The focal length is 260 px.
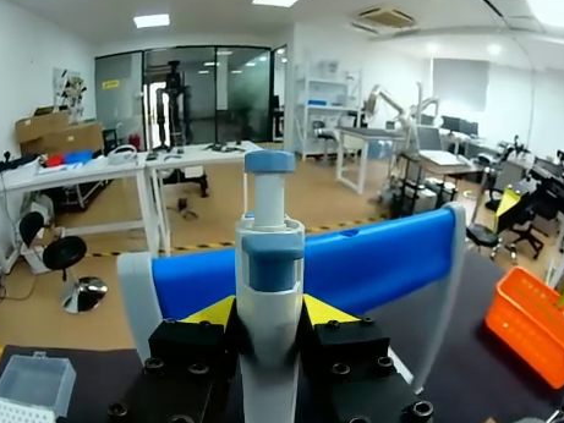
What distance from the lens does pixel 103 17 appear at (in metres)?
2.379

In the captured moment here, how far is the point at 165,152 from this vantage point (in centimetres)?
165.0

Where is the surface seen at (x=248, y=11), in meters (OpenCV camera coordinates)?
(-0.488, -3.247, 3.280)

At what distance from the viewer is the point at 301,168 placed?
4006mm

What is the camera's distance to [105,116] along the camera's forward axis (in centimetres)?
432.0

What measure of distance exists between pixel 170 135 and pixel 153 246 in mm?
1540

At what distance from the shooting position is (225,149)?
69.82 inches

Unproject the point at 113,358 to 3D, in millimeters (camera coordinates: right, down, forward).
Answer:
(-260, 238, 297)

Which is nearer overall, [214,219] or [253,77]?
[214,219]

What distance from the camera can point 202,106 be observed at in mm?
5093

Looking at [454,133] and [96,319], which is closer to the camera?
[96,319]

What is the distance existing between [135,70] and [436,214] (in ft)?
19.331

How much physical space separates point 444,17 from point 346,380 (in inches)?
166.61

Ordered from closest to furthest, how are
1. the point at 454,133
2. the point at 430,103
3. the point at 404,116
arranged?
1. the point at 404,116
2. the point at 430,103
3. the point at 454,133

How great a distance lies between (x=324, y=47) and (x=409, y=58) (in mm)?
2205

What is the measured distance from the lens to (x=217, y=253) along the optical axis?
153 mm

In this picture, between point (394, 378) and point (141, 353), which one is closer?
point (394, 378)

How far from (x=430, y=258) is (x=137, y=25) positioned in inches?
198.29

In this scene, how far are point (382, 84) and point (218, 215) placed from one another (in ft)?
14.348

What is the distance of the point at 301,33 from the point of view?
385.8 cm

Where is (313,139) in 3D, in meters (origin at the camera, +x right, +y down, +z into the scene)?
(0.566, -1.246, 4.410)

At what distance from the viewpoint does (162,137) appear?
2.700m

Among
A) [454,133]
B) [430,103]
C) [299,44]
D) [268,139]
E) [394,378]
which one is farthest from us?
[268,139]
